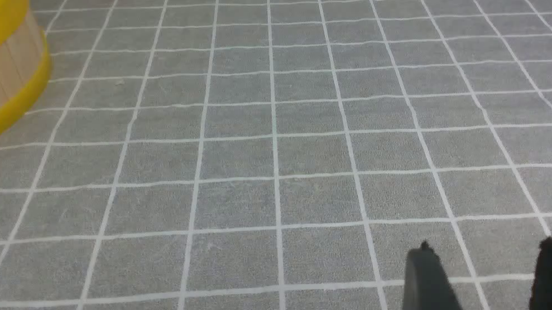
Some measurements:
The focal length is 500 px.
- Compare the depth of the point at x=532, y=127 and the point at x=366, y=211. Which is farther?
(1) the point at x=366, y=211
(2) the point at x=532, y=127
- (2)
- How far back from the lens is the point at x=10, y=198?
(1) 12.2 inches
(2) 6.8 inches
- (1)
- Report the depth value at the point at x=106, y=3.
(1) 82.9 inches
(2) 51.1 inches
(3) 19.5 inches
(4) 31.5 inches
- (3)
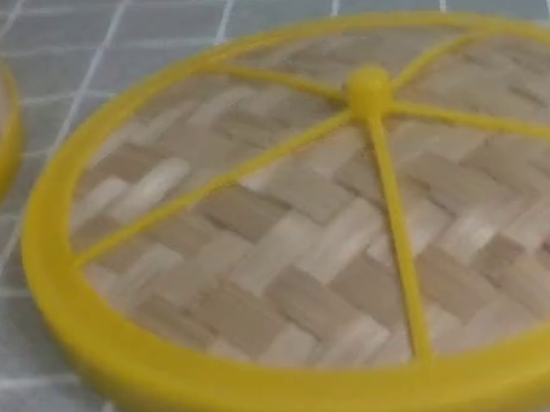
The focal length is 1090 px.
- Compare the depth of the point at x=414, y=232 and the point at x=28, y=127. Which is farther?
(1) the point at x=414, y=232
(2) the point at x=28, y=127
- (2)
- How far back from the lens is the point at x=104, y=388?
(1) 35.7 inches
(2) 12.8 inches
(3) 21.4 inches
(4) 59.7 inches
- (2)
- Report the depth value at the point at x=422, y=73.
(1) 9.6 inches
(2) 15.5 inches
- (2)
